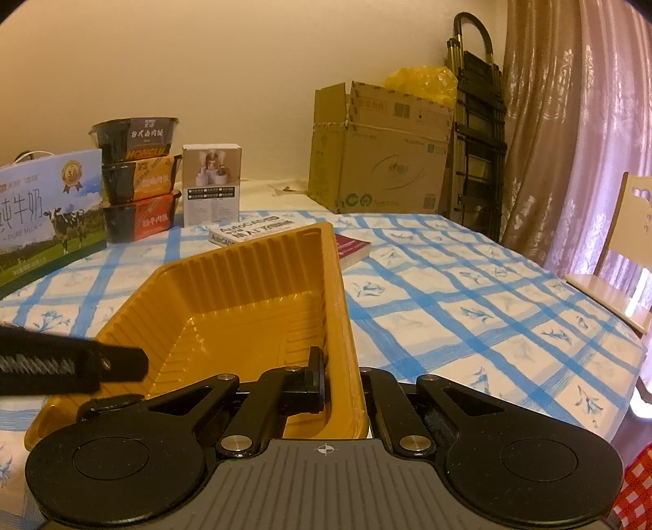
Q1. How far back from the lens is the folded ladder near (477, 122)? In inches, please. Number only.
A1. 53.8

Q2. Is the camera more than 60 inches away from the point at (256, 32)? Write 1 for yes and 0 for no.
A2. 0

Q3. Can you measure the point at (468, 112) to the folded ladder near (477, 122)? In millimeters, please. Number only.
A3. 97

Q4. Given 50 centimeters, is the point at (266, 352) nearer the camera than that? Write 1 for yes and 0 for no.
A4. 1

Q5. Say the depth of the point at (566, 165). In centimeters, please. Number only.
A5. 110.7

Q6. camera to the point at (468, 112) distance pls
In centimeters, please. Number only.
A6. 131.0

